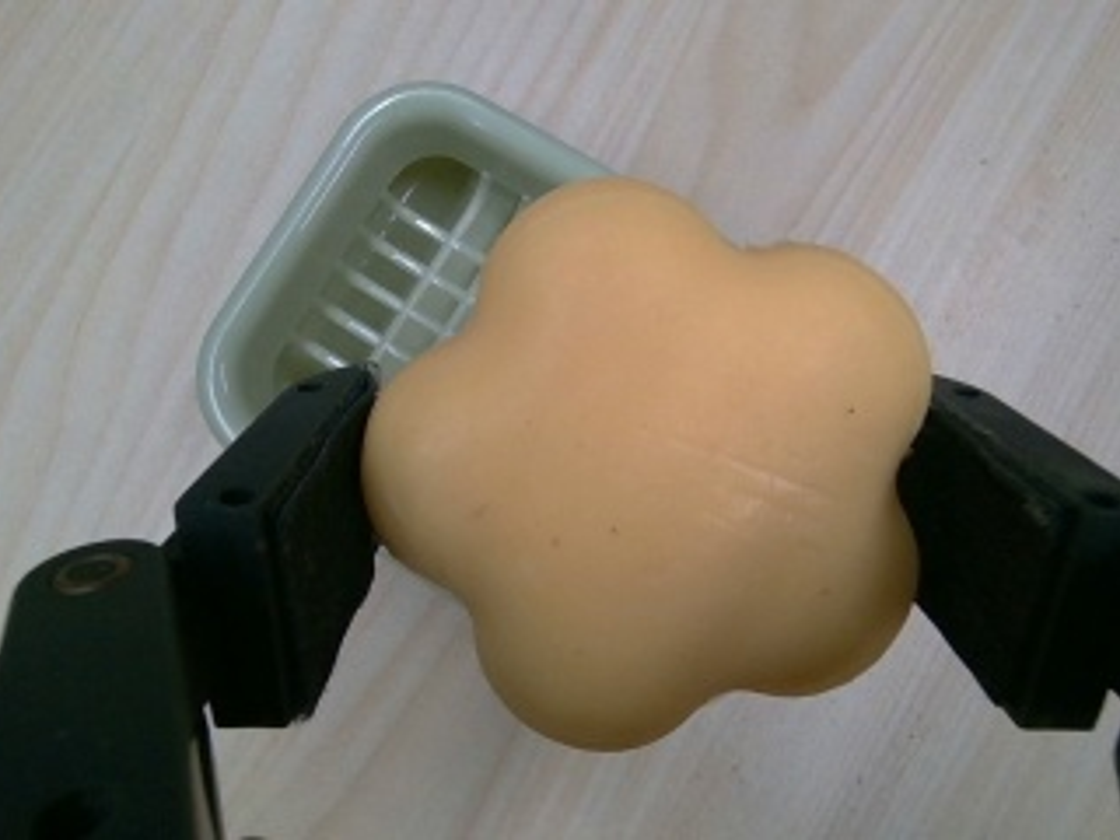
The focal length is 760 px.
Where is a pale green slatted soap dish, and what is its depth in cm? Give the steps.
Pixel: (358, 288)
Edge pixels: (212, 424), (509, 113)
Size in pixels = sqrt((509 - 212)^2 + (424 - 113)^2) = 430 px
Physical size ≈ 8.4 cm
Distance from the camera = focal length * physical size / size in pixels = 760 * 8.4 / 430 = 14.8 cm
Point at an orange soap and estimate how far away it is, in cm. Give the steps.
Pixel: (635, 446)
Edge pixels: (500, 698), (834, 253)
Size in pixels = sqrt((834 - 500)^2 + (698 - 253)^2) = 556 px
Physical size ≈ 6.1 cm
Distance from the camera = focal length * physical size / size in pixels = 760 * 6.1 / 556 = 8.3 cm
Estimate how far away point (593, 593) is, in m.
0.077
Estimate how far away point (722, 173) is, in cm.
17.9
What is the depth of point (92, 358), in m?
0.176
